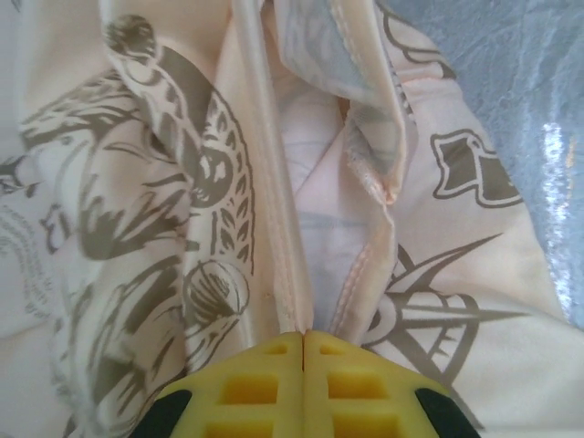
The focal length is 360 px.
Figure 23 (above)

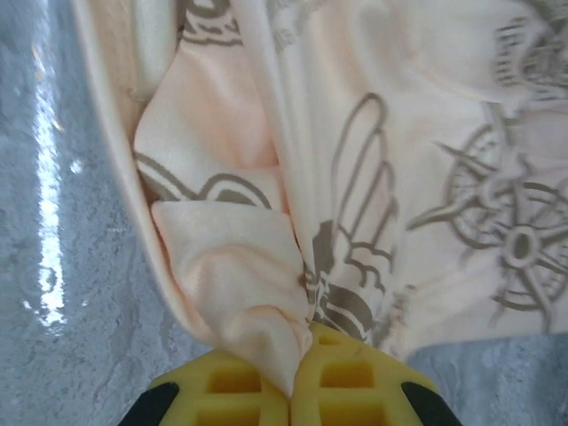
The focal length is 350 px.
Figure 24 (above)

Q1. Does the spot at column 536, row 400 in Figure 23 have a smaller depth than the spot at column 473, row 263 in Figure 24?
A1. yes

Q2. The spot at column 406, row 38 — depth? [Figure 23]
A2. 12.5 cm

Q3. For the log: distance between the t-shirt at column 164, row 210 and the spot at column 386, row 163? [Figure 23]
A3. 7.3 cm

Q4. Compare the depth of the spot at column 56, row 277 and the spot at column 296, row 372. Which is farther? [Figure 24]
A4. the spot at column 56, row 277

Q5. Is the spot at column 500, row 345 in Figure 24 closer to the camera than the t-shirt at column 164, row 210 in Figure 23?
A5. no

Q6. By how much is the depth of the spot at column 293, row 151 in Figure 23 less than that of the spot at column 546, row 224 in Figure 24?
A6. 5.4 cm

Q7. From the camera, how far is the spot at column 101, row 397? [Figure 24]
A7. 14.2 cm

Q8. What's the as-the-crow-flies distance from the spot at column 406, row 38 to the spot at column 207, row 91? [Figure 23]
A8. 7.2 cm

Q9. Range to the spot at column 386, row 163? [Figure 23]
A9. 11.1 cm

